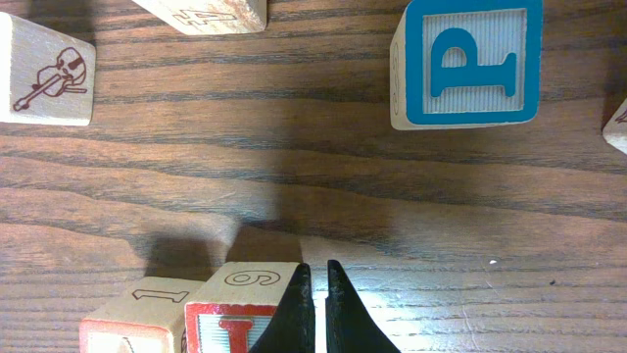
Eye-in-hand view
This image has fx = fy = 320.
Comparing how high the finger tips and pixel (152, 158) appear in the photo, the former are lower.
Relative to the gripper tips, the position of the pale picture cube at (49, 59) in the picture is higher.
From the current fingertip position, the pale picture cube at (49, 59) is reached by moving 81 mm left, 63 mm up and 32 mm forward.
